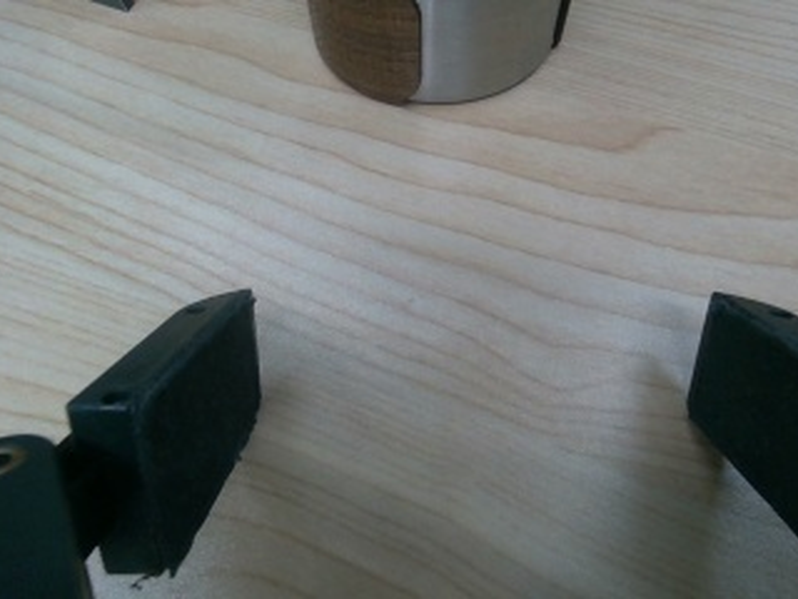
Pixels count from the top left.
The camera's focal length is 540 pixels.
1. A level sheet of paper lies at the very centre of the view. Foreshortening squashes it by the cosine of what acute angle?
approx. 27°
